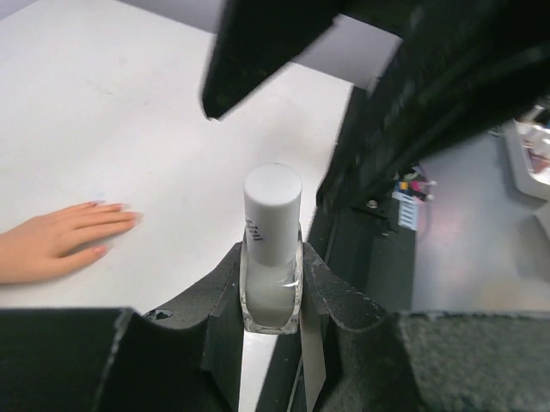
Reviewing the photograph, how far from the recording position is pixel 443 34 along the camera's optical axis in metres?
0.08

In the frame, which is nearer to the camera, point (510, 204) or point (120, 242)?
point (120, 242)

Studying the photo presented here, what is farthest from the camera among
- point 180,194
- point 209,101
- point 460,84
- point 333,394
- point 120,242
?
point 180,194

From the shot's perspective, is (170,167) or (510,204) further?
(510,204)

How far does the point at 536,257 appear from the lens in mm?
568

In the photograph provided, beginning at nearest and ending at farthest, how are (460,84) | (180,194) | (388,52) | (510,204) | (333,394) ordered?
(333,394) → (460,84) → (180,194) → (510,204) → (388,52)

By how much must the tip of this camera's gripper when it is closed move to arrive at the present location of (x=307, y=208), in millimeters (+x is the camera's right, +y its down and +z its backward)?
(50, -22, -390)

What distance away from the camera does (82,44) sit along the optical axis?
2.170ft

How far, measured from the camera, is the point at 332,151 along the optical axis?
0.62 meters

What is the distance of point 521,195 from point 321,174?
1.327 feet

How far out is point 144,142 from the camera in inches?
21.69

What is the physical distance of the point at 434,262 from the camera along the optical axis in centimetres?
52.3

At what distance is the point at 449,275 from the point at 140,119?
0.56 metres

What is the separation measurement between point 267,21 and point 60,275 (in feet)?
1.33

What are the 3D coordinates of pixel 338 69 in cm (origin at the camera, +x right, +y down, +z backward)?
(14.6, -33.6, -79.9)

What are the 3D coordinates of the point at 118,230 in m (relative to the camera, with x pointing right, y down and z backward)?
(-0.209, 0.025, -0.443)

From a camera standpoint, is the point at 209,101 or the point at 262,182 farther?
the point at 209,101

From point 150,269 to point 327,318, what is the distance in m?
0.41

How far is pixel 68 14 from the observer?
709mm

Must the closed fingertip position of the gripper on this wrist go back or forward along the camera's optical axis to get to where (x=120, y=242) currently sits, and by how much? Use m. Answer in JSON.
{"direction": "forward", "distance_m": 0.298}

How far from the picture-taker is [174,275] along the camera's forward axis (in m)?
0.44

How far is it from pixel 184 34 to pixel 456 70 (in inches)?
31.02

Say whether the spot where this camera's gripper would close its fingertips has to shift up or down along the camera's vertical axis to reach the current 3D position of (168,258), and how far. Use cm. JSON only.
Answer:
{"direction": "down", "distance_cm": 4.6}

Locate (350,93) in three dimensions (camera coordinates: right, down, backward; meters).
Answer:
(0.161, -0.257, -0.735)

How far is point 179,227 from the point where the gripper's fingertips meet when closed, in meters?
0.35

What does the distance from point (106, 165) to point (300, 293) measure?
1.607 feet

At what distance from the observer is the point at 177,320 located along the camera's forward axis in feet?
0.23
